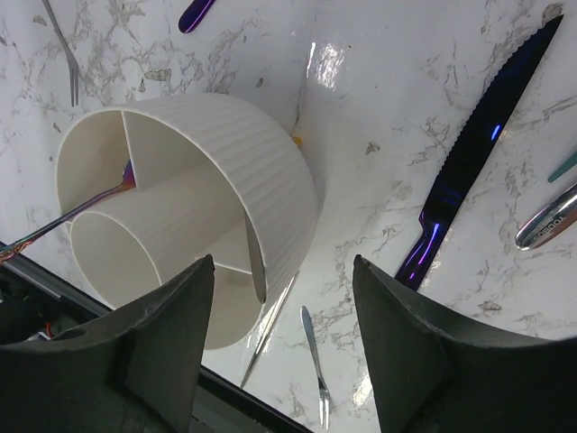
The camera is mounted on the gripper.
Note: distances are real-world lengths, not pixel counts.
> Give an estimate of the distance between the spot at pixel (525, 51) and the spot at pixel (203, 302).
roughly 182 mm
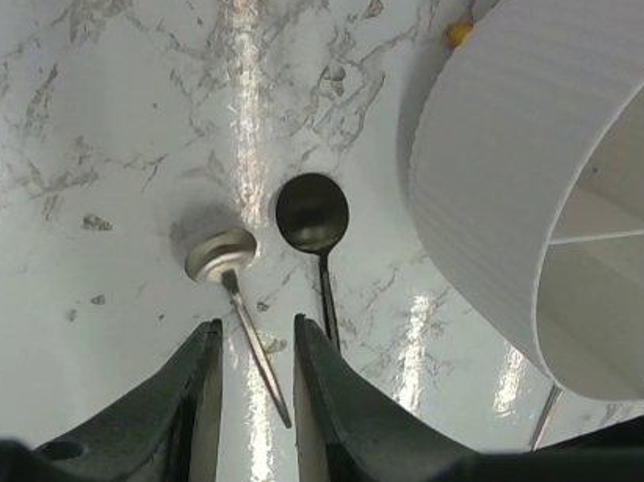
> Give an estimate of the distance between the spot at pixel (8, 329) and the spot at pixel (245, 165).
roughly 111 mm
